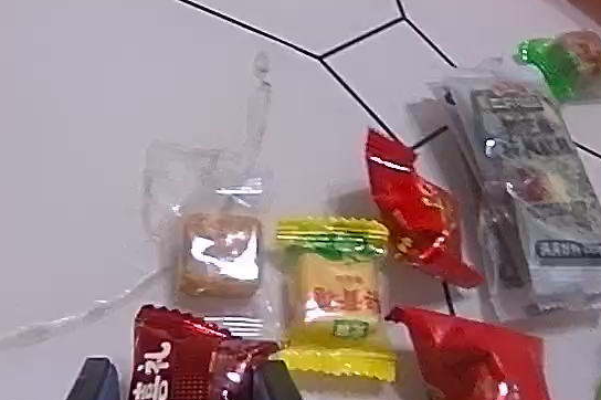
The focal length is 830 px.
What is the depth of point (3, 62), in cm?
25.6
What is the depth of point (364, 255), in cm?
22.2
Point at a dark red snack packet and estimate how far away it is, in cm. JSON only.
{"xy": [421, 219], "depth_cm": 21.9}
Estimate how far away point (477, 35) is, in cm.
29.9
